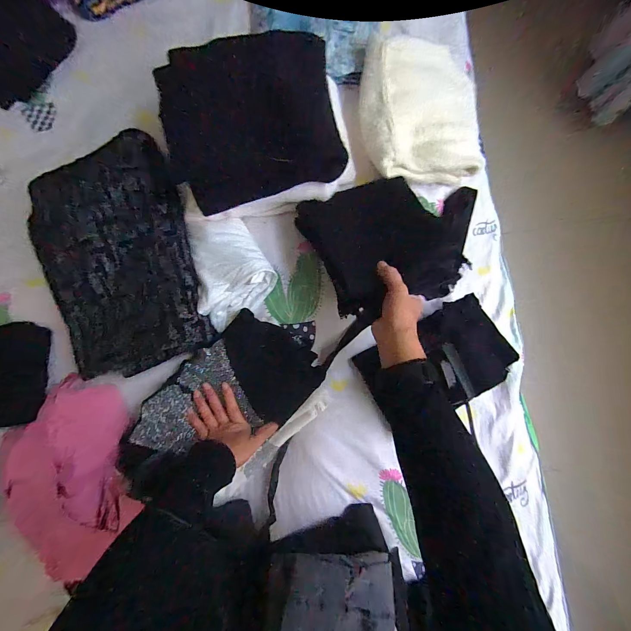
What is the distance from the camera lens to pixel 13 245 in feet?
2.38

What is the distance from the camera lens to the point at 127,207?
0.54 m

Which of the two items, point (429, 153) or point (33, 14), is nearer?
point (429, 153)

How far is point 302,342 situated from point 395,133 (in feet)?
1.31

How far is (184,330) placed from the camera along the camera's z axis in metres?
0.52

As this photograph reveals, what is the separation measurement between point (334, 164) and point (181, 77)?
26.3 cm

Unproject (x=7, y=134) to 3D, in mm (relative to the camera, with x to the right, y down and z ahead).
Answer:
(-648, -382, 640)

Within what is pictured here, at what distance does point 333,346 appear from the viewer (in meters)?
0.54

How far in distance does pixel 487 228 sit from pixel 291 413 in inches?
20.11

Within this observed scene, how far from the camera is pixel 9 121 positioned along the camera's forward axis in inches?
25.08

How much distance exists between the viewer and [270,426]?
1.689ft

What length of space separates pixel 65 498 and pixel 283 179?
607 mm

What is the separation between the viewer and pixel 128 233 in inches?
21.17

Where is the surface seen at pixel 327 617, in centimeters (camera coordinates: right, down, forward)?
(1.7, 42.0, 42.2)

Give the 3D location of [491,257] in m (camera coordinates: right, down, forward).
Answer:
(0.341, -0.113, 0.586)

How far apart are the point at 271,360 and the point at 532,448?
492mm

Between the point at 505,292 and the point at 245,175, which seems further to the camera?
the point at 505,292

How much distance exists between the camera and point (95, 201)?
1.743ft

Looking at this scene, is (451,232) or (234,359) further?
(451,232)

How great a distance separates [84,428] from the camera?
0.50 metres

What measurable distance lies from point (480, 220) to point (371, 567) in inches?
24.21
